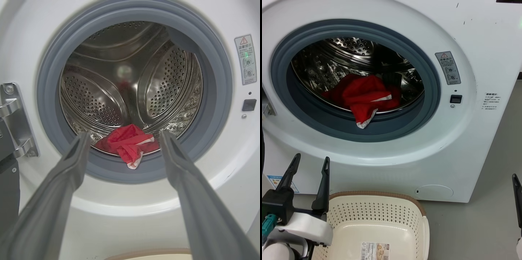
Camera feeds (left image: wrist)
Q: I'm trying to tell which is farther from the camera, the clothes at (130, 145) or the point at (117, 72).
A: The point at (117, 72)
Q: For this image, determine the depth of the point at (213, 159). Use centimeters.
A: 39 cm
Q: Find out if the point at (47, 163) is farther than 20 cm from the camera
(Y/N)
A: Y
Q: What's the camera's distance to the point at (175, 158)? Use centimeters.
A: 8 cm
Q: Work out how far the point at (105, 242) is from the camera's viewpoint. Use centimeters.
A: 47 cm
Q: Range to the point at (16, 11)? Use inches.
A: 9 in
